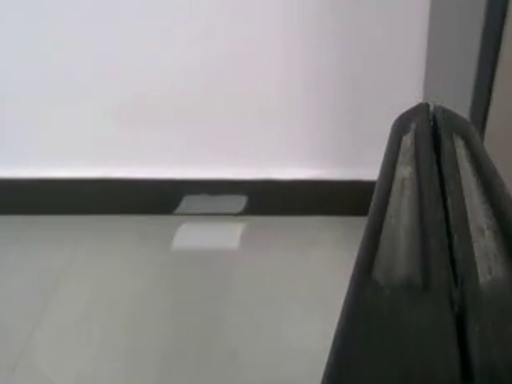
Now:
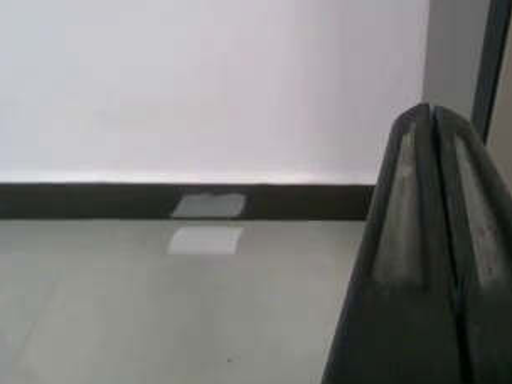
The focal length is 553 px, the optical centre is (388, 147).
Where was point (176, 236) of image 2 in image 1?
[179, 231]
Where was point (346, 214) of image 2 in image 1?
[349, 209]
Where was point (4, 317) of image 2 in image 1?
[9, 312]
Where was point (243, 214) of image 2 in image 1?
[246, 211]
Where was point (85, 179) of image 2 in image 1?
[88, 176]
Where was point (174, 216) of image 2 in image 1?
[177, 212]
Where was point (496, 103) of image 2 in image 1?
[493, 96]
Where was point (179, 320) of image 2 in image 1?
[182, 315]
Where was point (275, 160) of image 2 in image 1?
[277, 156]
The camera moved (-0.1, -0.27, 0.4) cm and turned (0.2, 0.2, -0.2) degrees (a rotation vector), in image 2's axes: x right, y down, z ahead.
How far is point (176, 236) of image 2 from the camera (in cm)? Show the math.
In image 1: (179, 231)
Lens distortion: small
With the camera's turn undone = (179, 231) rotated by (-0.2, -0.2, 0.2) degrees = (176, 232)
Disparity in y = 232 − 236 = -4 px, too small to triangulate
Depth by eye ≈ 55.7 cm
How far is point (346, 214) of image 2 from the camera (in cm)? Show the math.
In image 1: (349, 209)
Lens distortion: small
With the camera's turn undone = (349, 209) rotated by (-0.2, -0.2, 0.2) degrees = (347, 211)
Disparity in y = 211 − 214 = -3 px, too small to triangulate
Depth by eye ≈ 57.4 cm
